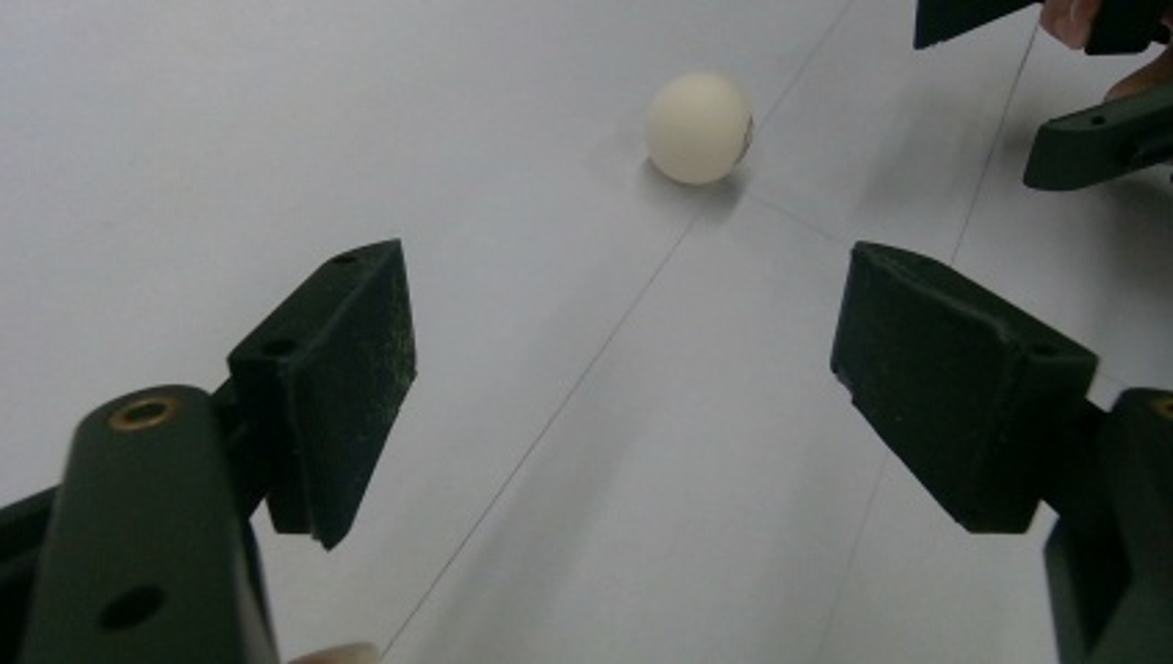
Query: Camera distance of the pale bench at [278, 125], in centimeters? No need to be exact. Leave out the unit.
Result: 23
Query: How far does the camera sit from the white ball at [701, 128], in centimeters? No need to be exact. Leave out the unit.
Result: 21
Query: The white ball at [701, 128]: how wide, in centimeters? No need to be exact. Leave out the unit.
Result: 4
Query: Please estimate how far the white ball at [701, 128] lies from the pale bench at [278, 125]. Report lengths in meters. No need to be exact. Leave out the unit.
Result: 0.16
